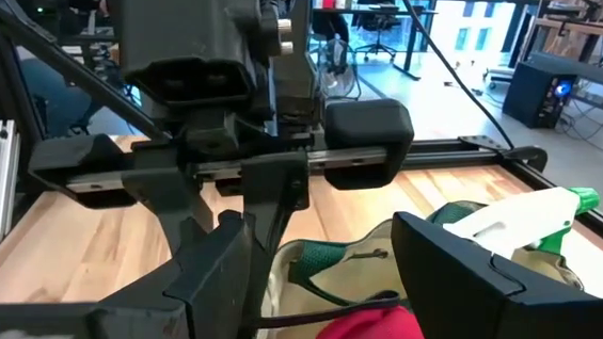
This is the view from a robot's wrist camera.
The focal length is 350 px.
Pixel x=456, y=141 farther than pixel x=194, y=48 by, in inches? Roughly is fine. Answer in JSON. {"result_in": 21}
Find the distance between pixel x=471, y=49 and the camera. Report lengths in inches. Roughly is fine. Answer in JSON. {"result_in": 177}
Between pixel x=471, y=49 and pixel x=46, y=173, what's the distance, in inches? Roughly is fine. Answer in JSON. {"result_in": 202}
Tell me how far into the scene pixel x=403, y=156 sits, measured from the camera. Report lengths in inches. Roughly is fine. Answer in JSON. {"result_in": 7}
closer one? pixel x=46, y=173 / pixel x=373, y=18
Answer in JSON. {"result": "pixel x=46, y=173"}
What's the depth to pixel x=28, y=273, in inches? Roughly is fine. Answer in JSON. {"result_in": 14}
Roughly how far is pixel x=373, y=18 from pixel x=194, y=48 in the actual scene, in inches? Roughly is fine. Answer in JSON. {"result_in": 185}
